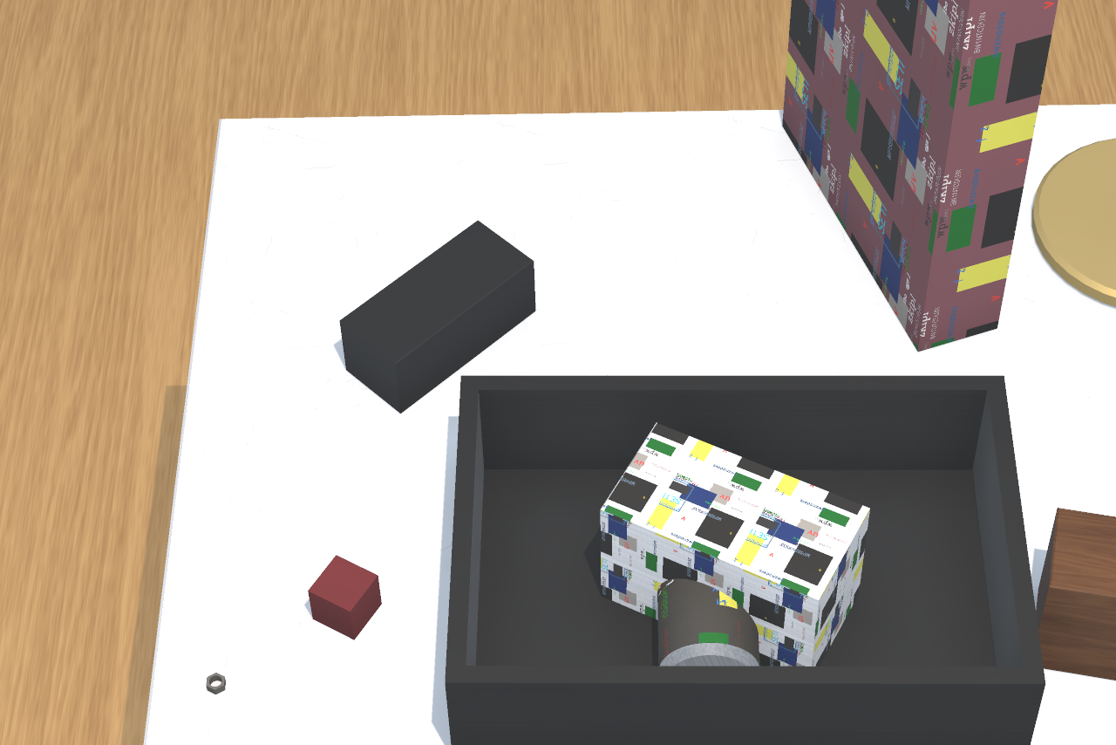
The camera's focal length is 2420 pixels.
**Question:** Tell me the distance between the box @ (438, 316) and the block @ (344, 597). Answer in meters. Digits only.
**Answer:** 0.19

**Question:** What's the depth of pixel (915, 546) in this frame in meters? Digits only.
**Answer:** 1.35

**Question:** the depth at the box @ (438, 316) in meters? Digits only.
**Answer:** 1.41

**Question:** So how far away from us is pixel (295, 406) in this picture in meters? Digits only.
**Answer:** 1.42

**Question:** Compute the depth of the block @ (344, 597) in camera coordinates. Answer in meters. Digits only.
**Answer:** 1.30

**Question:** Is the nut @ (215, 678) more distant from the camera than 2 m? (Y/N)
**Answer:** N

